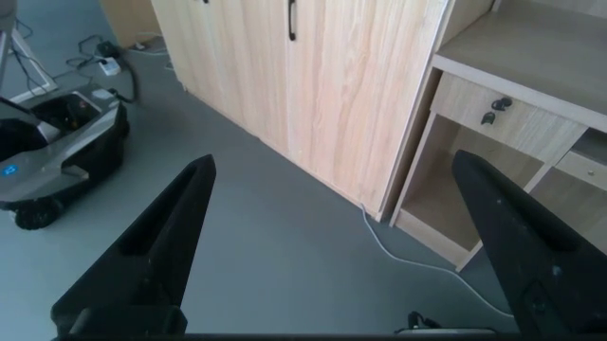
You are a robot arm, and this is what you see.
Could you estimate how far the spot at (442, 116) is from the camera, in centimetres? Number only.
84

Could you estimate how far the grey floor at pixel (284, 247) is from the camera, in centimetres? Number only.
110

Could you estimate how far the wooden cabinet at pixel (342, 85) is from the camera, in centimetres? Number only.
89

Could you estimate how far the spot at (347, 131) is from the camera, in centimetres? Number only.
97

